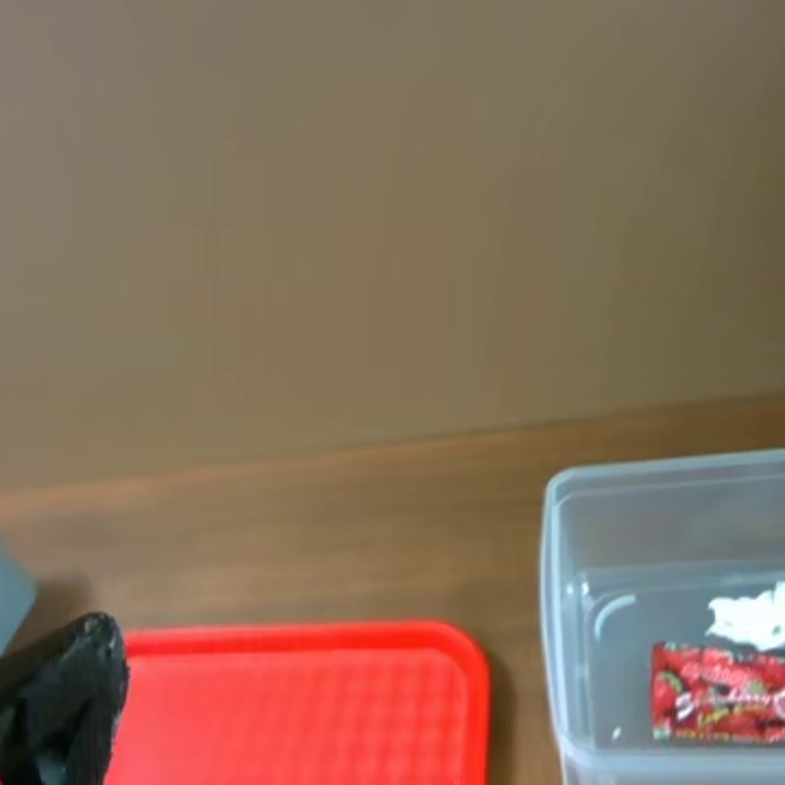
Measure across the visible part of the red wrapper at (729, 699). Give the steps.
Actual span ~ 4.7 cm
Opposite edges: (728, 739), (732, 652)
Span in pixels = sqrt((732 - 728)**2 + (739 - 652)**2) = 87 px
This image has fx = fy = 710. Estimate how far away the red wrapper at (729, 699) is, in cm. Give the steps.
Distance = focal length * actual span / span in pixels = 710 * 4.7 / 87 = 38.4 cm
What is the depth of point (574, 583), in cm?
47.1
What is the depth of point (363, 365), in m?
0.62
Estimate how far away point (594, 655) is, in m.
0.43
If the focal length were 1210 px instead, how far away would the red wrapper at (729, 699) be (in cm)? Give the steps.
Distance = focal length * actual span / span in pixels = 1210 * 4.7 / 87 = 65.4 cm
